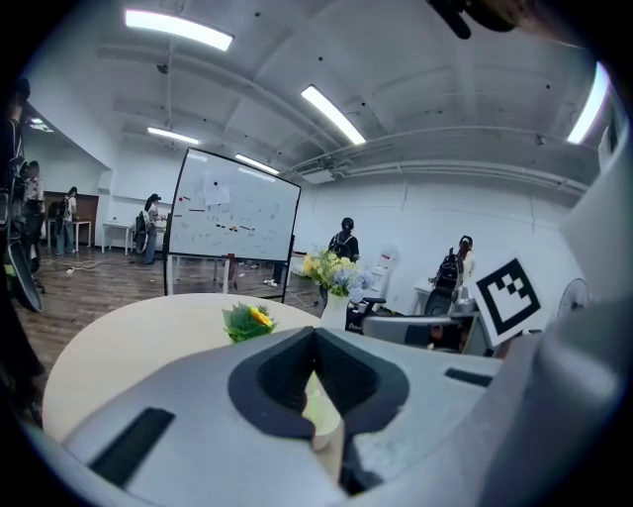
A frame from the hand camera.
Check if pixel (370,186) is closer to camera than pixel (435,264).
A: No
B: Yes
A
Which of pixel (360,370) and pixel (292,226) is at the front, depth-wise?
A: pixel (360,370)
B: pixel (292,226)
A
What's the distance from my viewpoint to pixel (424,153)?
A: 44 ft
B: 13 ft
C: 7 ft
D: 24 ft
C
